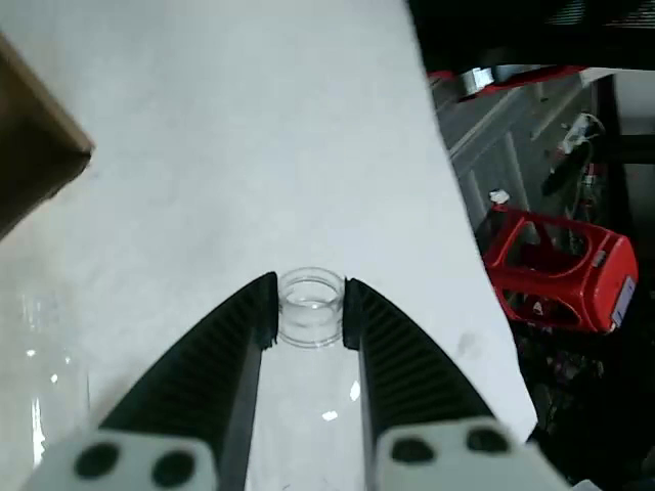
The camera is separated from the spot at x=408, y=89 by 30.5 centimeters.
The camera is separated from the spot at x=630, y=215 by 203.1 centimeters.
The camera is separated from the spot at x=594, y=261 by 133.7 centimeters.
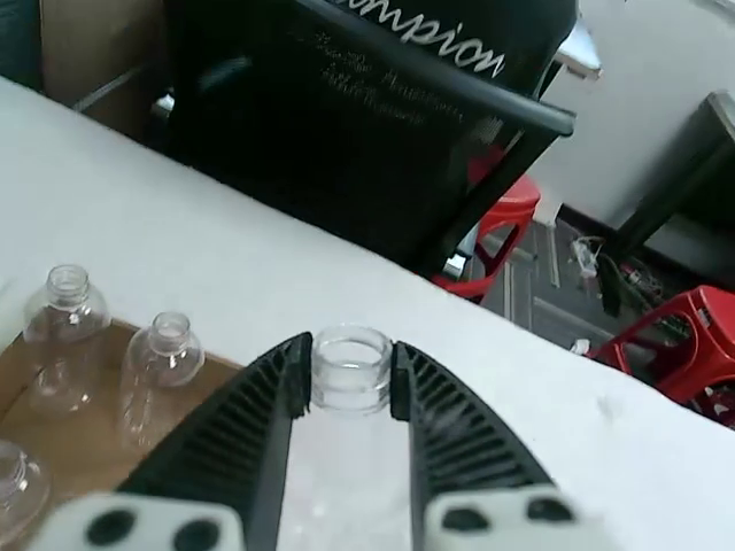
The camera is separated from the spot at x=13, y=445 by 30.1 centimeters.
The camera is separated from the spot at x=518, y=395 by 48.0 centimeters.
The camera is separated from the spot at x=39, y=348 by 26.9 centimeters.
